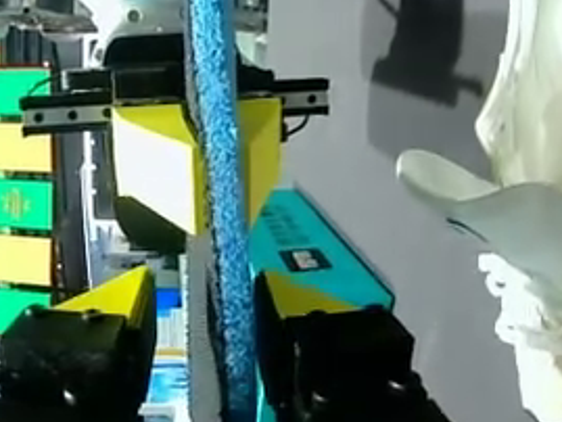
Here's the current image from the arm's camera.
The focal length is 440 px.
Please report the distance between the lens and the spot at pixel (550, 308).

17.8 centimetres

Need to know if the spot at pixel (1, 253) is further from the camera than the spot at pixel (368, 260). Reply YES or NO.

YES

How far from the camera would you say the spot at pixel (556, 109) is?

19.3 centimetres

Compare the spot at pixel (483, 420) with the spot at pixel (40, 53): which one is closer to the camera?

the spot at pixel (483, 420)

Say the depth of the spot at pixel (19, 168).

664.2 centimetres

